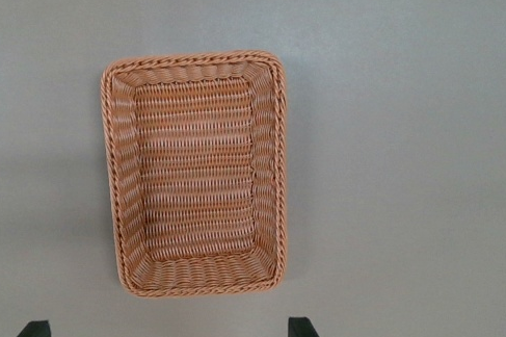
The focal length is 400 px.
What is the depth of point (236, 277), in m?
0.61
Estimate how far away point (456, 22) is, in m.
0.56
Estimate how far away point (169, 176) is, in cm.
61.3
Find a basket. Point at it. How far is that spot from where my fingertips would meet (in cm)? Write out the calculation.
Where the fingertips would meet: pixel (170, 326), depth ≈ 16.4 cm
Basket: pixel (195, 125), depth ≈ 59.6 cm
Ahead = object depth − fingertip depth = 59.6 − 16.4 = 43.2 cm
Right of the fingertips ≈ 1.0 cm
Down from the fingertips ≈ -14.0 cm
Distance = √(ahead² + right² + down²) = √(43.2² + 1.0² + (-14.0)²) = 45.4 cm
